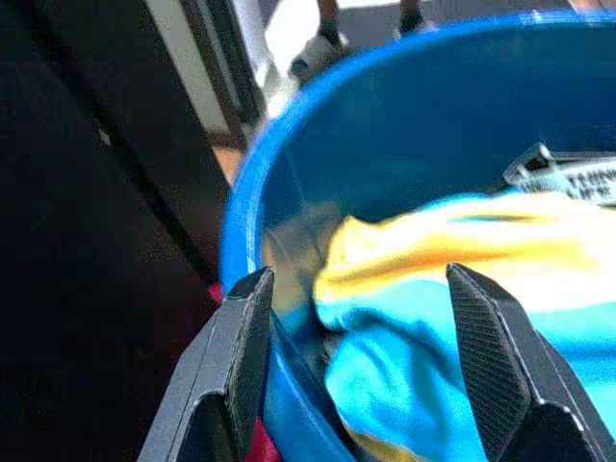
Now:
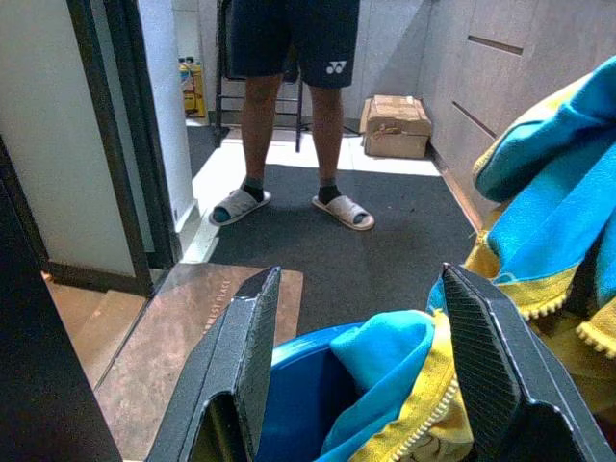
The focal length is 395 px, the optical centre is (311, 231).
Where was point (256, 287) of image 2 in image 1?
on the gripper
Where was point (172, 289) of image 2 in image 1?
hidden
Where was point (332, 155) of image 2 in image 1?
out of view
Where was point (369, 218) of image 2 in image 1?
hidden
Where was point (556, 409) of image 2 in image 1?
on the gripper
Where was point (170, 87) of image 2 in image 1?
out of view
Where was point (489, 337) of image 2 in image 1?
on the gripper
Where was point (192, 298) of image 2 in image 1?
hidden
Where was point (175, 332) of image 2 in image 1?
hidden
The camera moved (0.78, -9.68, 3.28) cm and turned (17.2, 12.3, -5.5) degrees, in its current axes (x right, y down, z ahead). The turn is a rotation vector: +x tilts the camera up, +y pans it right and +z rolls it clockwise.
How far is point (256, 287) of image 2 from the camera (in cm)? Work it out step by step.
Match in image 1: it moves with the camera, so can't triangulate
Depth ≈ 9.6 cm
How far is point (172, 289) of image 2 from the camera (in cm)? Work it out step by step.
Match in image 1: hidden, so can't triangulate
Depth ≈ 100.9 cm
